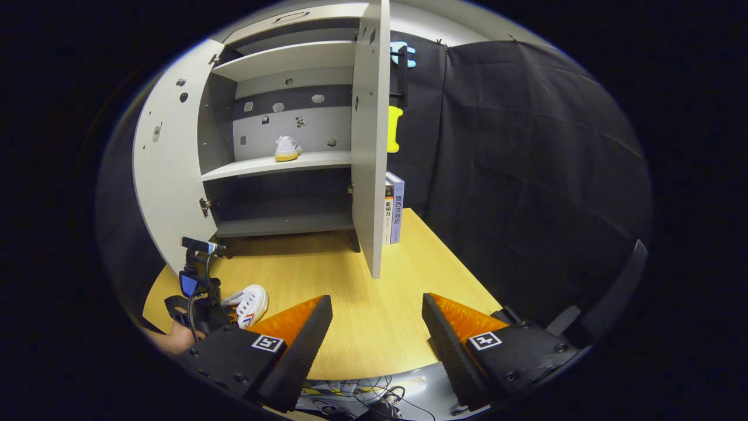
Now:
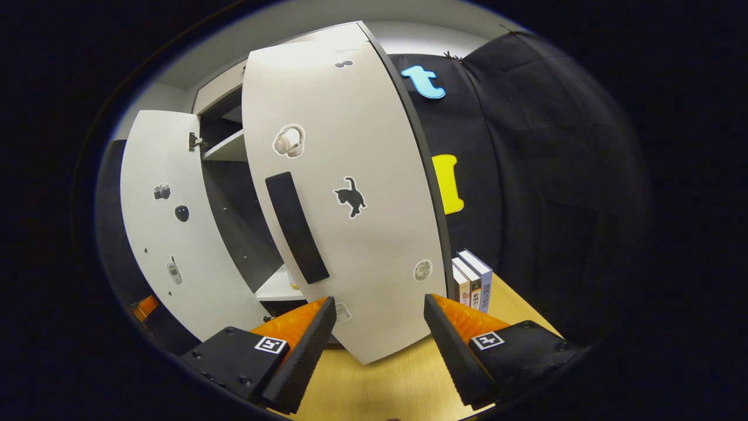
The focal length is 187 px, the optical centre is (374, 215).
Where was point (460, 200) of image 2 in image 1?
[396, 143]
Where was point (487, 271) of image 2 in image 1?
[399, 182]
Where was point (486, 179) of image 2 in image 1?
[425, 136]
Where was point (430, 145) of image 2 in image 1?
hidden
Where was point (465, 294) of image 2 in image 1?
[377, 201]
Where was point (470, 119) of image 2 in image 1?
[428, 88]
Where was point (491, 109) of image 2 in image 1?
[452, 85]
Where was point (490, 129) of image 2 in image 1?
[444, 100]
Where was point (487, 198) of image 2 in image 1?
[421, 151]
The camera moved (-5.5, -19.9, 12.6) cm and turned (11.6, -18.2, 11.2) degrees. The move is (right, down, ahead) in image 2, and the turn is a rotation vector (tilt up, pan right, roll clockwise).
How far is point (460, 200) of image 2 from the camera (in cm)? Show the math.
In image 1: (396, 143)
Lens distortion: too large to triangulate
Depth by eye ~ 78.6 cm
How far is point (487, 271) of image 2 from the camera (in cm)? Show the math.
In image 1: (399, 182)
Lens distortion: too large to triangulate
Depth by eye ~ 39.9 cm
